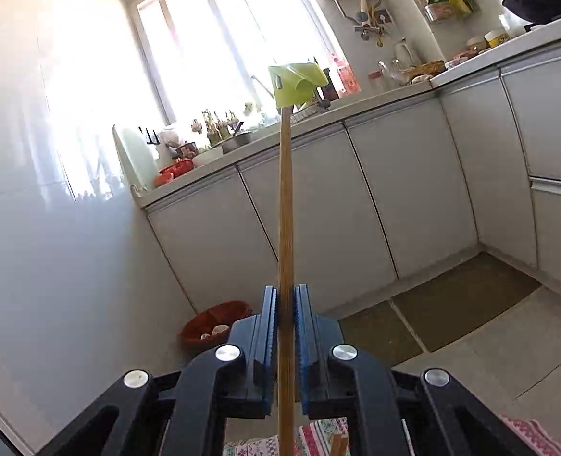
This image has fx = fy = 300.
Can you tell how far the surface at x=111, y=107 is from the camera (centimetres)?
102.4 cm

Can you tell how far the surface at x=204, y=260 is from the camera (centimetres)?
110.0 cm

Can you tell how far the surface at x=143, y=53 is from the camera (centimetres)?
150.7 cm

